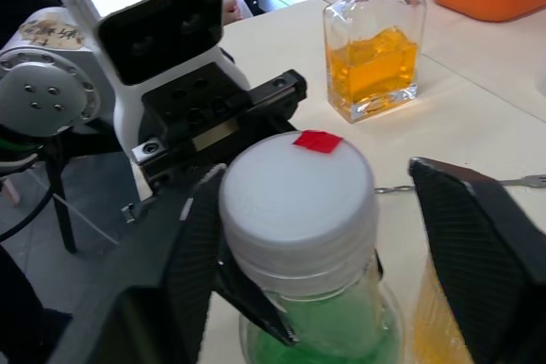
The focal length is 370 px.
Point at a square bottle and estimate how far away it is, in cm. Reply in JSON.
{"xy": [374, 50], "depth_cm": 37.8}
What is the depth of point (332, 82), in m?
0.42
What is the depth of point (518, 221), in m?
0.07
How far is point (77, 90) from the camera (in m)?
0.21
